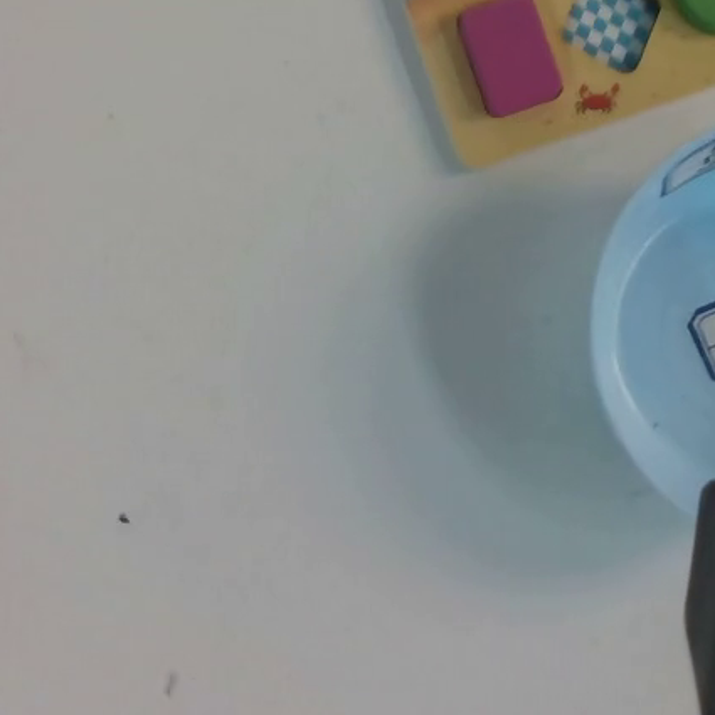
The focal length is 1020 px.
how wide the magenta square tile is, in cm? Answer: 2.5
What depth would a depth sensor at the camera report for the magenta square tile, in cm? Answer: 31.0
